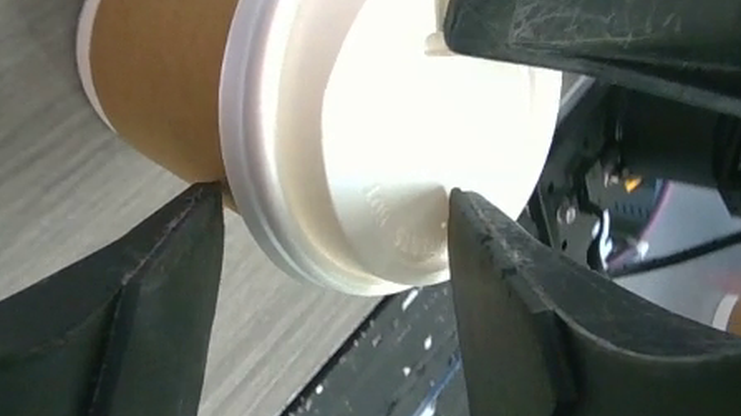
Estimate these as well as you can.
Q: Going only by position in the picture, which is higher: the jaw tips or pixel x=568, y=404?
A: The jaw tips
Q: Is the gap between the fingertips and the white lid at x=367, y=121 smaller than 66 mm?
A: Yes
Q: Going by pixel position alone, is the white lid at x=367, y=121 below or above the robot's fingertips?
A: Above
